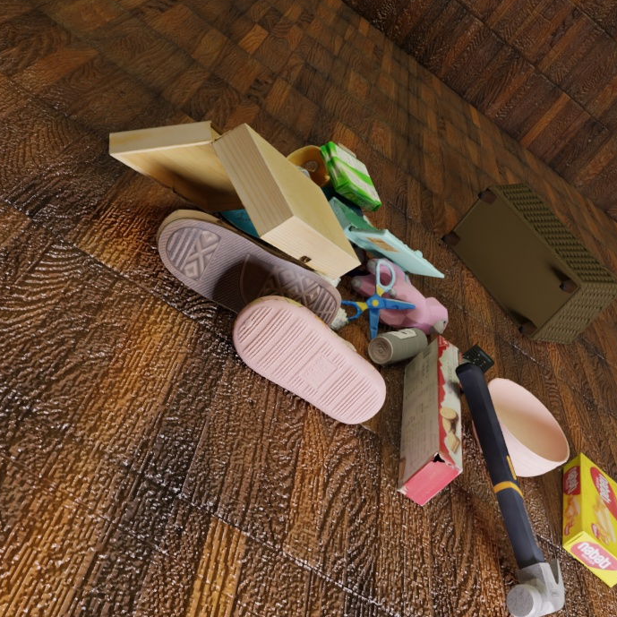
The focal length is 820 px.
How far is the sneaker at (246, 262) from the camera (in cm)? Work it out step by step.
Opposite edges: (159, 227), (331, 322)
Physical size across the line of sight ≈ 24.1 cm
Size in pixels = √((331 − 159)² + (322 − 227)²) = 196 px
Depth = focal length × physical size / size in pixels = 820 × 24.1 / 196 = 100.8 cm
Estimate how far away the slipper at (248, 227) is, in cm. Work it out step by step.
Opposite edges: (222, 218), (357, 206)
Physical size across the line of sight ≈ 20.4 cm
Size in pixels = √((357 − 222)² + (218 − 206)²) = 136 px
Depth = focal length × physical size / size in pixels = 820 × 20.4 / 136 = 123.0 cm
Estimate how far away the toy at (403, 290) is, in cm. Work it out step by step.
Opposite edges: (366, 265), (442, 333)
Physical size across the line of sight ≈ 15.6 cm
Size in pixels = √((442 − 366)² + (333 − 265)²) = 102 px
Depth = focal length × physical size / size in pixels = 820 × 15.6 / 102 = 125.4 cm
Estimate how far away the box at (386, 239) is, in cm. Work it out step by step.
Opposite edges: (329, 202), (443, 278)
Physical size across the line of sight ≈ 21.0 cm
Size in pixels = √((443 − 329)² + (278 − 202)²) = 137 px
Depth = focal length × physical size / size in pixels = 820 × 21.0 / 137 = 125.7 cm
